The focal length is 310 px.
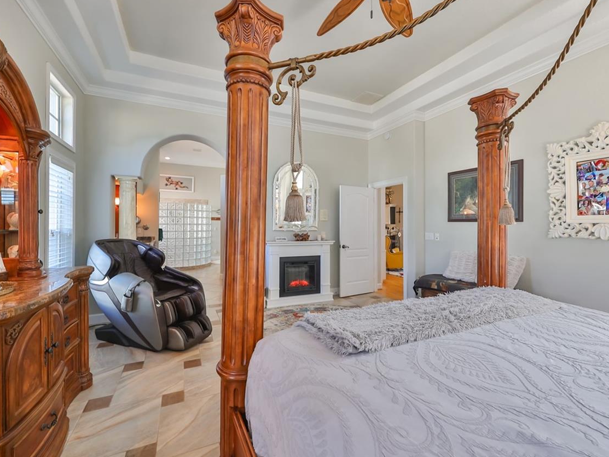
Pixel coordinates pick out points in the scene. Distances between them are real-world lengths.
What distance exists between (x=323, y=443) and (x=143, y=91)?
4439mm

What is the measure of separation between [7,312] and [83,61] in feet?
10.1

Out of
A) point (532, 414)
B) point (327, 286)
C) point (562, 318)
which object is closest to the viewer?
point (532, 414)

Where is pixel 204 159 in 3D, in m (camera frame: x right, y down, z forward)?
(-2.72, -1.90, 8.28)

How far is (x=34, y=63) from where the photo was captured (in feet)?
7.75

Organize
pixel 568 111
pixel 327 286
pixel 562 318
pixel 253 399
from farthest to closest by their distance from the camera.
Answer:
pixel 327 286
pixel 568 111
pixel 562 318
pixel 253 399

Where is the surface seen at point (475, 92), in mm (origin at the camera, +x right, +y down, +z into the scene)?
(2218, -1787, 4003)

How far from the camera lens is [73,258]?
3471 millimetres

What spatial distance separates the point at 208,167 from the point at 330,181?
4.85 m

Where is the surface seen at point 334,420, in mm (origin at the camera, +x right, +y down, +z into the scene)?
(67, 445, 746)

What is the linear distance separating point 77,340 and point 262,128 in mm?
2182

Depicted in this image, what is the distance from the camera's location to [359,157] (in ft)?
18.5

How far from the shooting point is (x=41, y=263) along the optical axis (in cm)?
194

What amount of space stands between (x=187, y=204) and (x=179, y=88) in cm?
477

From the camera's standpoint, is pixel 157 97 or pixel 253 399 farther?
pixel 157 97

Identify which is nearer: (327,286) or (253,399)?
(253,399)

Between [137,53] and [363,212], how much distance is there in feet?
13.0

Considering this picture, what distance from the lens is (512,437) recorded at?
60cm

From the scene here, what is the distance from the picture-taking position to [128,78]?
368 cm

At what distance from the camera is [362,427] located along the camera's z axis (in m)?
0.69

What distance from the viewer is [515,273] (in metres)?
3.45

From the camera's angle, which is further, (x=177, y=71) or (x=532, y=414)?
(x=177, y=71)

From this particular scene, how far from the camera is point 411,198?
4772 mm
